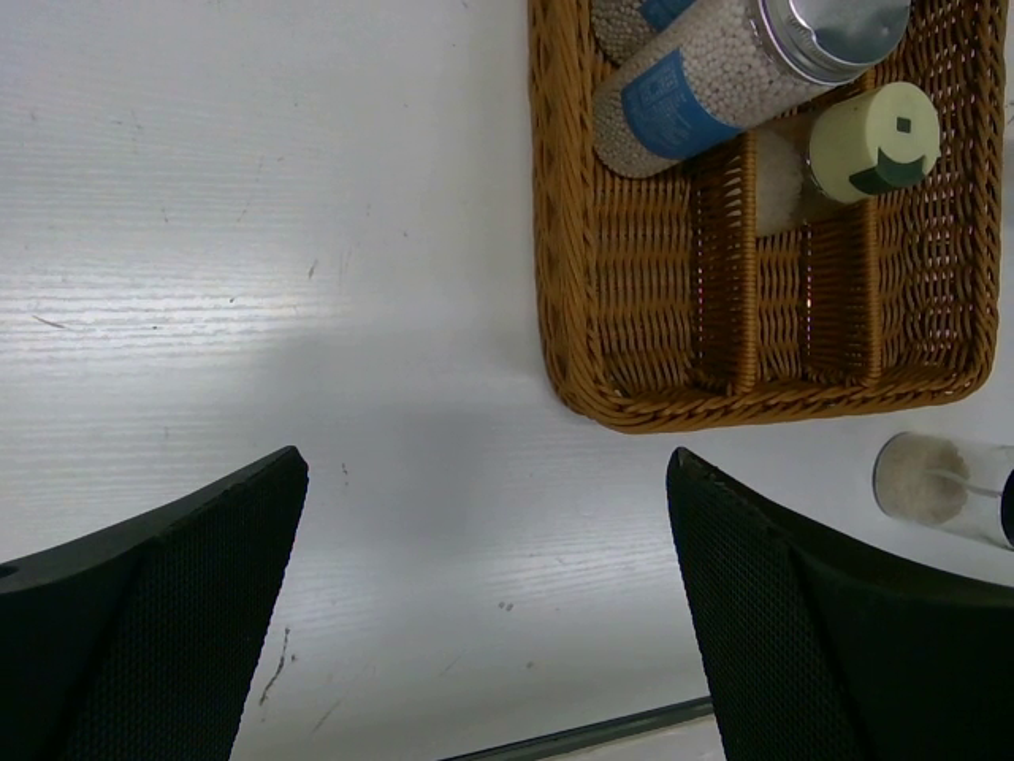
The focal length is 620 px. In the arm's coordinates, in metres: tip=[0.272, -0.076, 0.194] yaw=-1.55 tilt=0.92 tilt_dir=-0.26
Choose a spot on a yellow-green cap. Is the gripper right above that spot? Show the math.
Yellow-green cap: pixel (875, 143)
Where the gripper would land: (373, 411)
Offset right in the picture: about 0.203 m
Offset up in the picture: about 0.125 m
Picture right, in the arm's axes = (cos(yaw), sin(yaw)) = (cos(-1.55), sin(-1.55)) = (0.021, -1.000)
Picture up, in the arm's axes = (-sin(yaw), cos(yaw)) = (1.000, 0.021)
Move = offset right * picture right + offset up * picture up = 0.203 * (0.021, -1.000) + 0.125 * (1.000, 0.021) = (0.129, -0.200) m
Target = tip + move = (0.272, -0.076) + (0.129, -0.200) = (0.401, -0.276) m
Length of the move = sqrt(0.129^2 + (-0.200)^2) = 0.238 m
Lined up (within 0.02 m)? 0.238 >= 0.02, so no
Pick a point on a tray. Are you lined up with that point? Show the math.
Tray: pixel (685, 324)
Where the gripper would land: (373, 411)
Offset right in the picture: about 0.182 m
Offset up in the picture: about 0.051 m
Picture right, in the arm's axes = (cos(yaw), sin(yaw)) = (cos(-1.55), sin(-1.55)) = (0.021, -1.000)
Picture up, in the arm's axes = (-sin(yaw), cos(yaw)) = (1.000, 0.021)
Move = offset right * picture right + offset up * picture up = 0.182 * (0.021, -1.000) + 0.051 * (1.000, 0.021) = (0.055, -0.181) m
Target = tip + move = (0.272, -0.076) + (0.055, -0.181) = (0.327, -0.257) m
Length of the move = sqrt(0.055^2 + (-0.181)^2) = 0.189 m
Lined up (within 0.02 m)? 0.189 >= 0.02, so no
